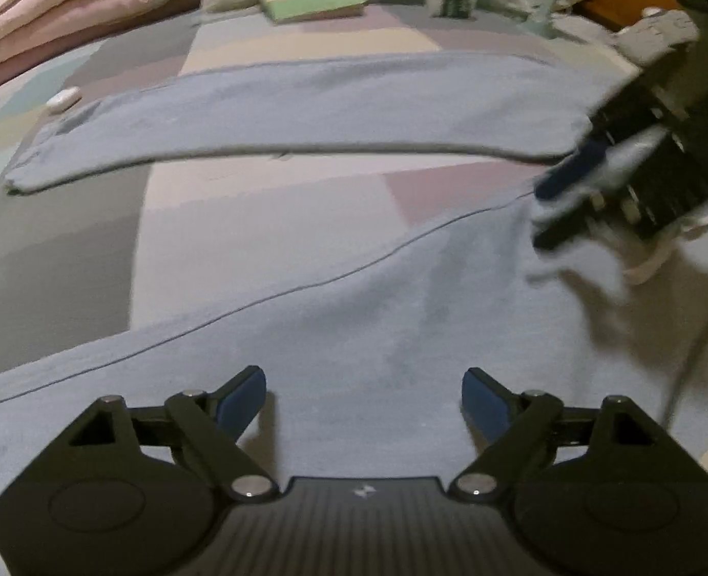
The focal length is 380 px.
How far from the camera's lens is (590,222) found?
0.157 m

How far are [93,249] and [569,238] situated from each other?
29.5 cm

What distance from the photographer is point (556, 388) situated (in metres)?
0.171

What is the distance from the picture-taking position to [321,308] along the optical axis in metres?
0.196

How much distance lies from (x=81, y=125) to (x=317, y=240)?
331 millimetres

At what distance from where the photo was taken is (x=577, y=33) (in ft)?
2.065

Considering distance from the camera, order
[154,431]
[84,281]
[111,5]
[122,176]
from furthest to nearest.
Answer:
1. [111,5]
2. [122,176]
3. [84,281]
4. [154,431]

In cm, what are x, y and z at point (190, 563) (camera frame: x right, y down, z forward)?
(-2.4, 3.9, 4.0)

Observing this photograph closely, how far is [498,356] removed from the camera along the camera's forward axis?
7.25 inches

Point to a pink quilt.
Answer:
(77, 4)

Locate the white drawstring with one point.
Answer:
(648, 266)

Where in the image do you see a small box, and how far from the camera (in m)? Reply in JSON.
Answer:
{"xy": [450, 1], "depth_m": 0.525}

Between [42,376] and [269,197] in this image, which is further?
[269,197]

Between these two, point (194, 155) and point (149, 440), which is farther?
point (194, 155)

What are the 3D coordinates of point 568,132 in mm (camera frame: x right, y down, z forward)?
(208, -151, 306)

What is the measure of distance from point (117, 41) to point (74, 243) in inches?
25.69

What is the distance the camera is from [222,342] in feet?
0.591

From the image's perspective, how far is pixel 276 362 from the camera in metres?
0.179

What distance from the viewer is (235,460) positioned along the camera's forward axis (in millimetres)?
70

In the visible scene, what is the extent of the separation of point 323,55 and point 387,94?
0.139 meters
